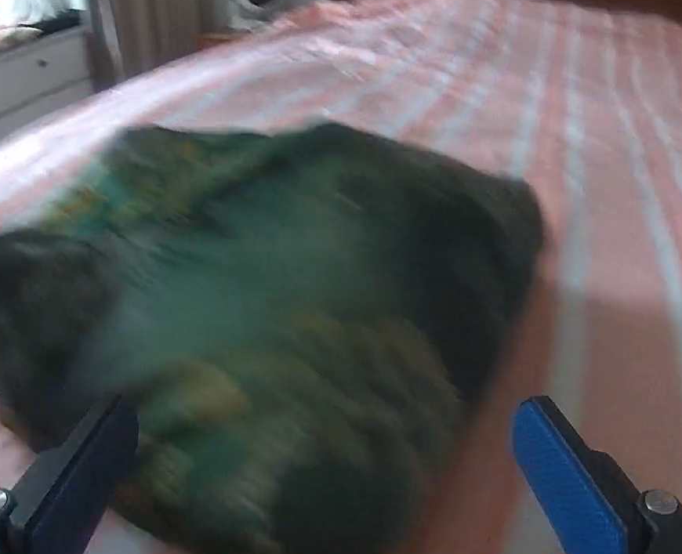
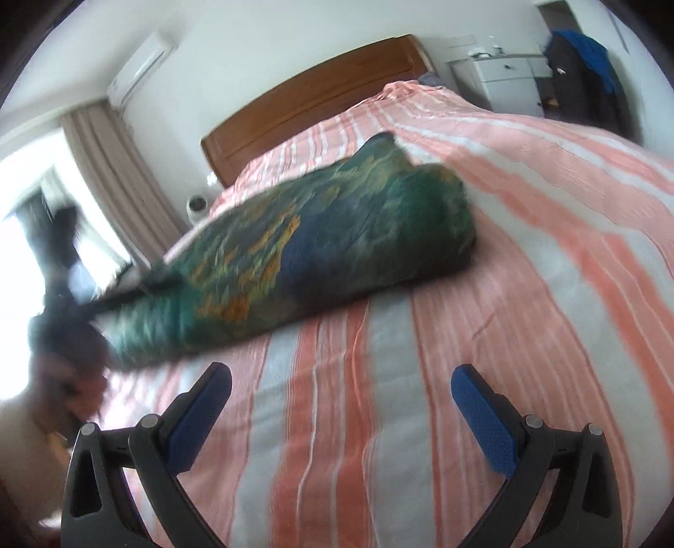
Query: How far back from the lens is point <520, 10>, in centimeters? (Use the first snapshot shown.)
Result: Approx. 120.1 cm.
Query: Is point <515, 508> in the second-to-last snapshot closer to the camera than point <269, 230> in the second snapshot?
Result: No.
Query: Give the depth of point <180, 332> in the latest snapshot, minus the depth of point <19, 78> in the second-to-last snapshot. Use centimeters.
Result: -124.3 cm.
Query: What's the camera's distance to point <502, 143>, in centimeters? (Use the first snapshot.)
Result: Approx. 58.6 cm.
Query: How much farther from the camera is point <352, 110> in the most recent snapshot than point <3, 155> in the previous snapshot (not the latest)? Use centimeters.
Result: 72.0 cm.
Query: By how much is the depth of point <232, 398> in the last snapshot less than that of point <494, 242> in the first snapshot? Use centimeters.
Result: 11.6 cm.
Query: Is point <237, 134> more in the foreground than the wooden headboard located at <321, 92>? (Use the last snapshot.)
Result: No.
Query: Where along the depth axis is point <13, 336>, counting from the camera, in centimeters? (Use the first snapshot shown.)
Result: Approx. 18.7 cm.
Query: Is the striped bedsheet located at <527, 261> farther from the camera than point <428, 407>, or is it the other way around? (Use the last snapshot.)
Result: The striped bedsheet located at <527, 261>.
